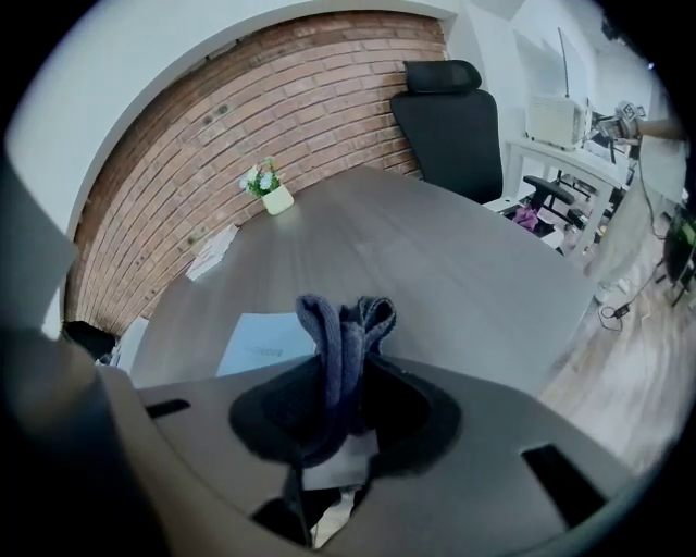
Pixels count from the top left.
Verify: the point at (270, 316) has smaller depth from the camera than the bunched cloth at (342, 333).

No

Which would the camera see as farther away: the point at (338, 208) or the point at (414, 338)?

The point at (338, 208) is further.

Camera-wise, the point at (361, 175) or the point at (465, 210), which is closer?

the point at (465, 210)

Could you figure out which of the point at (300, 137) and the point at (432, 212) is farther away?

The point at (300, 137) is farther.

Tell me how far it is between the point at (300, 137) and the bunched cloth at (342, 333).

Around 72.7 cm.

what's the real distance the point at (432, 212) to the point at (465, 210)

Somewhere around 5.9 cm.

